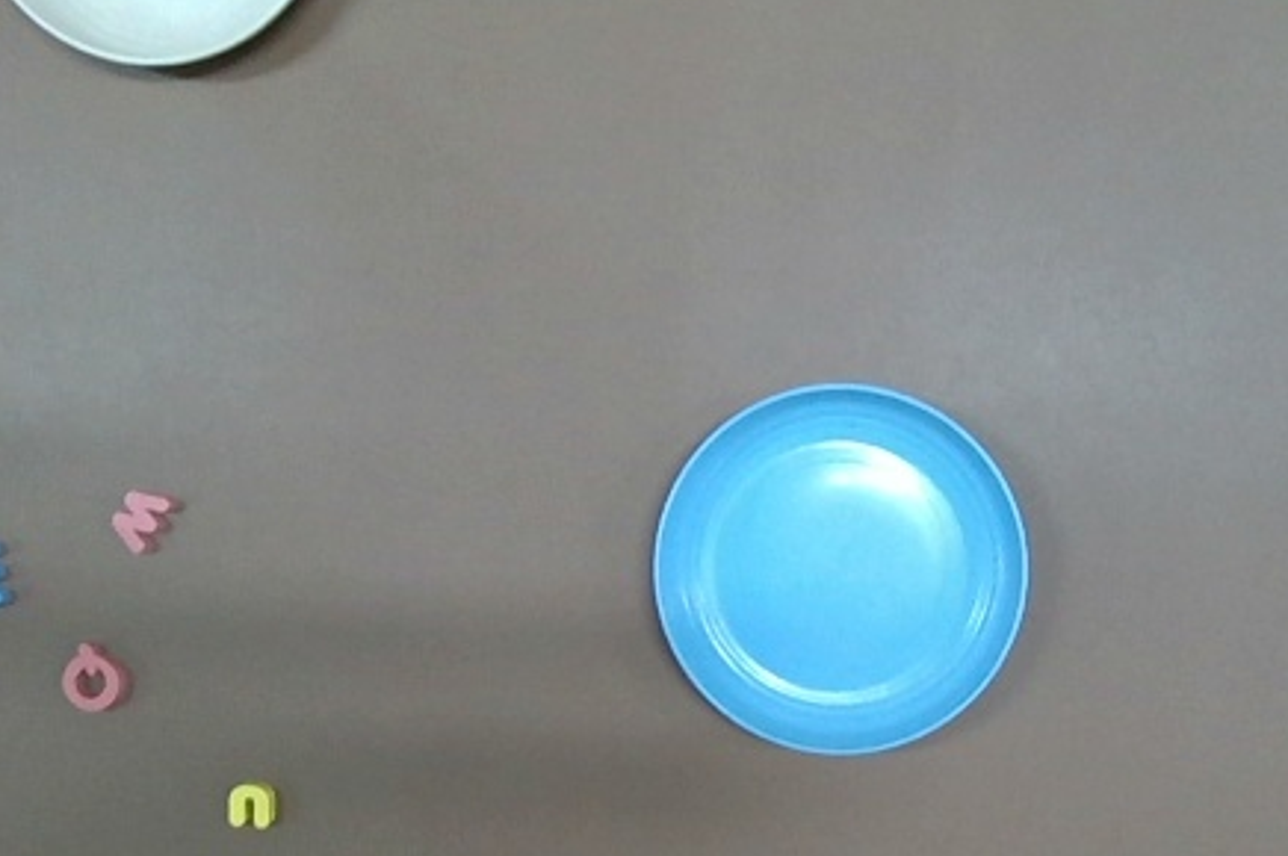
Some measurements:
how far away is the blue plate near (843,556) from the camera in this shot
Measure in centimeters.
Its depth is about 62.2 centimeters.
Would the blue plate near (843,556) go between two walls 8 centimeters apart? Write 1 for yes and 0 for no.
0
